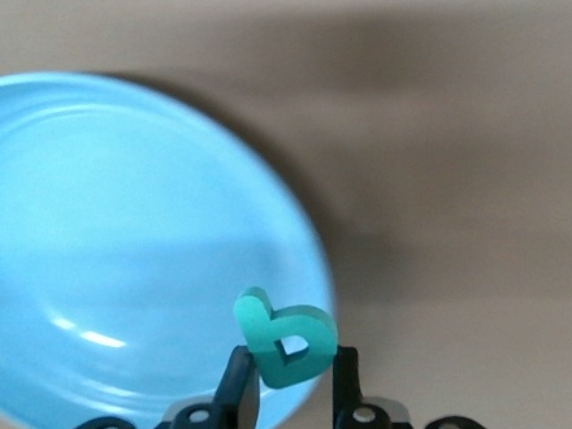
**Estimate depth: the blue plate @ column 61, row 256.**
24.4 centimeters.

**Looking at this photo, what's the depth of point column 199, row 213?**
22.2 centimeters.

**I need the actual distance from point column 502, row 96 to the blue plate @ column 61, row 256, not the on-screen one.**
20.6 centimeters.

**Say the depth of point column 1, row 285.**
25.4 centimeters.

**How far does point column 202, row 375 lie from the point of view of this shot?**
26.1 centimeters.

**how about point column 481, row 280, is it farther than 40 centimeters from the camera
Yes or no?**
No.

